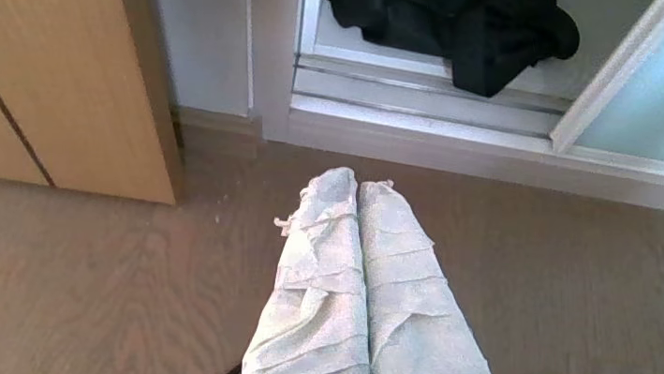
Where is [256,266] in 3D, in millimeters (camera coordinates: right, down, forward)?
(-91, 96, 725)

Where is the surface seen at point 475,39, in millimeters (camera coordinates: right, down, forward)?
(169, -173, 737)

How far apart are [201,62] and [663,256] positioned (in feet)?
2.062

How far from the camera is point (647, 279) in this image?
2.573 feet

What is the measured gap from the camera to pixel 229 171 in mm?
781

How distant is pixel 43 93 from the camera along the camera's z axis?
1.772 feet

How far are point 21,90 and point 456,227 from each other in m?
0.524

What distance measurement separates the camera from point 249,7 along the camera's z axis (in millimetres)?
594

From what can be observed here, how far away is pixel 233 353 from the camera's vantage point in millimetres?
677

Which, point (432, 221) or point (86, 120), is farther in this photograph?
point (432, 221)

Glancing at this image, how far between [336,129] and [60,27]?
0.391 meters

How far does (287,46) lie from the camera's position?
2.119 feet

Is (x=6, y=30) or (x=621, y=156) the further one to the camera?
(x=621, y=156)

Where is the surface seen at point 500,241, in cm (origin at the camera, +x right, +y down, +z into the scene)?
(21.4, 7.0, 78.4)

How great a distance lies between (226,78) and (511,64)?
34.7 centimetres

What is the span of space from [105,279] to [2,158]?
17.9 cm

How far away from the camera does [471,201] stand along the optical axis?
31.69 inches

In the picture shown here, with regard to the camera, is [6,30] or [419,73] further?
[419,73]

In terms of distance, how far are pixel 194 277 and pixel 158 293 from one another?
4.5 cm

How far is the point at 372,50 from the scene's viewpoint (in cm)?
80.1

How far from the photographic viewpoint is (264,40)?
0.638 m
